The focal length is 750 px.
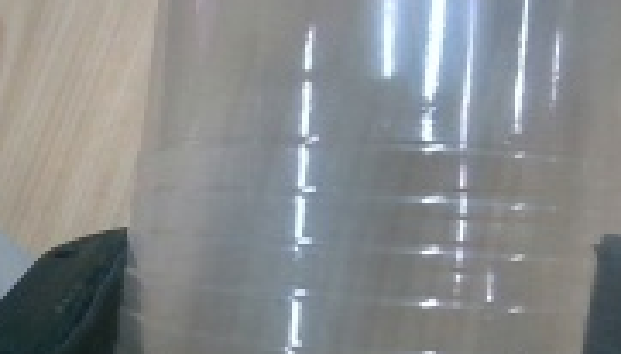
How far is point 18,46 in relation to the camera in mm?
247

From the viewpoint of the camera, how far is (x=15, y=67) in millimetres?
242

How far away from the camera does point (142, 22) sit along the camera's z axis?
0.238 m

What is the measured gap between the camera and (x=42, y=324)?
7.6 centimetres

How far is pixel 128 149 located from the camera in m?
0.214

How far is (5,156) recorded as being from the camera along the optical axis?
0.735ft
